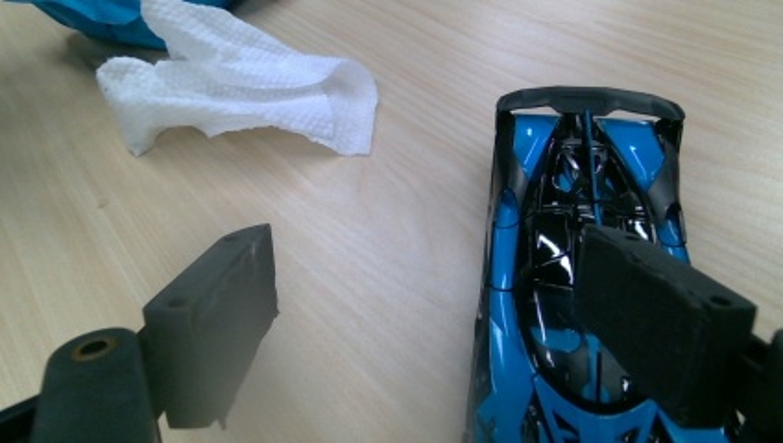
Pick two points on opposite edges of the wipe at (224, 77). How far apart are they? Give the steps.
Physical size ≈ 13.9 cm
Edges: (98, 77), (372, 77)
Size in the image = 372 - 98 = 274 px
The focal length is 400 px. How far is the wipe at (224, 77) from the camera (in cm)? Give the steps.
Distance from the camera = focal length * physical size / size in the image = 400 * 13.9 / 274 = 20.3 cm
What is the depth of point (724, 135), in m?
0.181
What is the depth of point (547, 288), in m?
0.122
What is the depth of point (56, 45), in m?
0.299
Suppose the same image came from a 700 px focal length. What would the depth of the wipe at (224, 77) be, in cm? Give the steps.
Distance from the camera = focal length * physical size / size in the image = 700 * 13.9 / 274 = 35.5 cm
